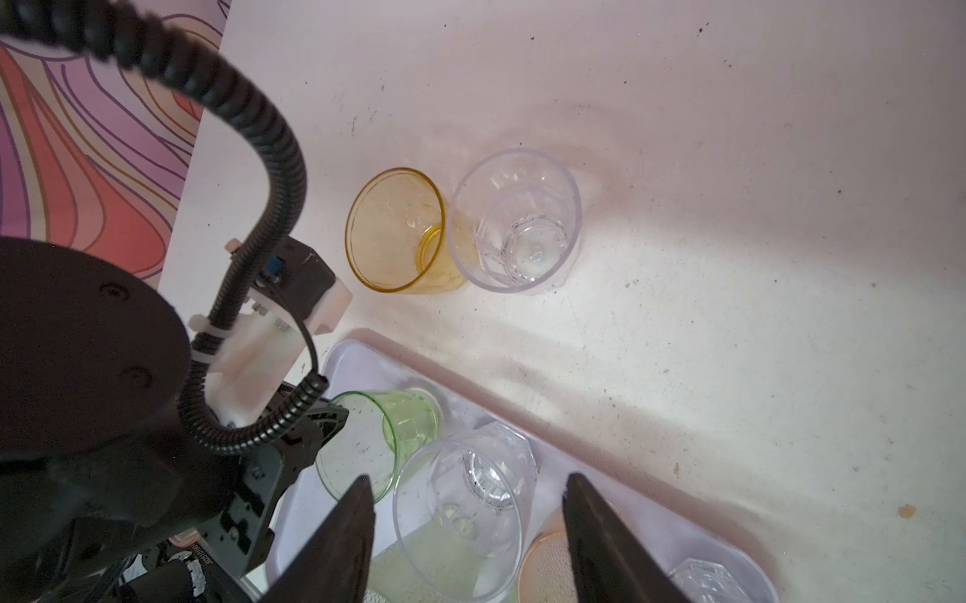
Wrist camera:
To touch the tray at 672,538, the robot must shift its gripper 13.9 cm to the right, 15.0 cm down and 7.6 cm forward.
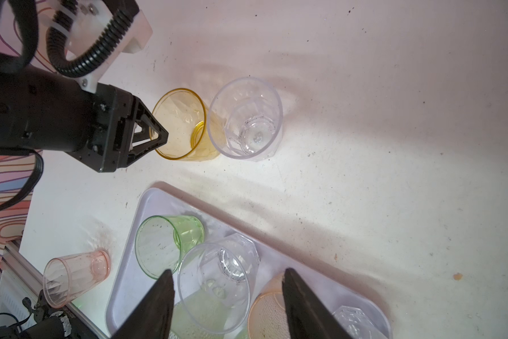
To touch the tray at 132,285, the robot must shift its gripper 17.2 cm to the left, 24.0 cm down and 15.9 cm forward.
